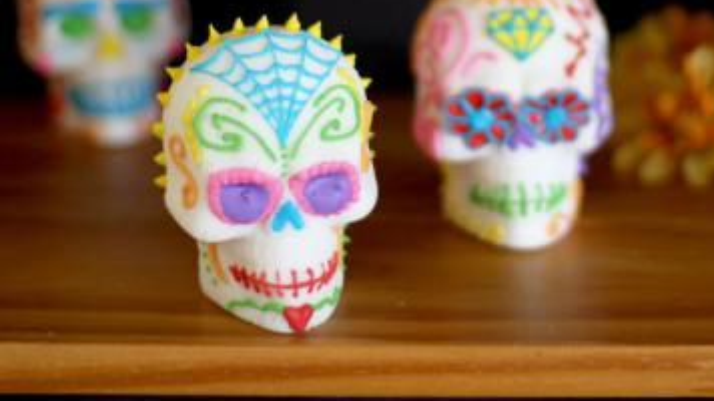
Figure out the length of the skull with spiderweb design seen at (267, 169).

85 mm.

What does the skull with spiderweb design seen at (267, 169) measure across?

58 mm.

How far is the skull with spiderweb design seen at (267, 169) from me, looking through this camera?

566 mm.

